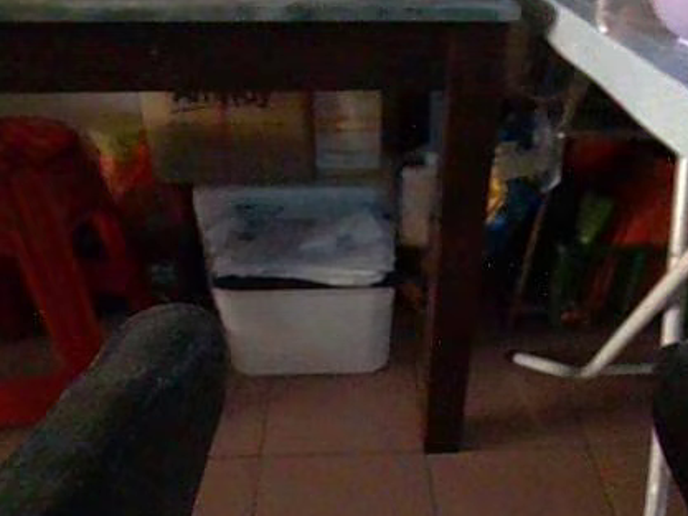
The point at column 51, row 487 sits 2.4 in from the camera.
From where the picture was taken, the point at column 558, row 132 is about 42.2 in away.
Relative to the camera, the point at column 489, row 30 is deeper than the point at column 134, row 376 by 24.4 in.
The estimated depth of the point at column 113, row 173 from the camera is 52.3 in.
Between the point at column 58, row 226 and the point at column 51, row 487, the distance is 38.6 in.
